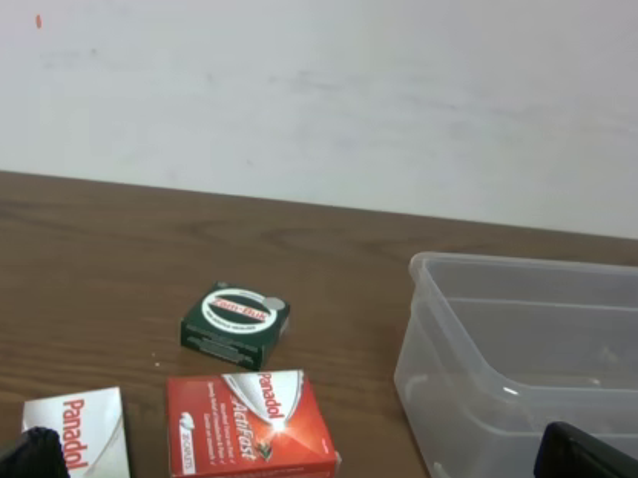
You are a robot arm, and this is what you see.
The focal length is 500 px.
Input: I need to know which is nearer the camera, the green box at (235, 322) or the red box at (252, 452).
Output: the red box
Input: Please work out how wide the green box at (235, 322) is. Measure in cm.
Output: 6.8 cm
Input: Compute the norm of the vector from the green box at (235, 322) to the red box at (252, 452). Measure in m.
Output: 0.117 m
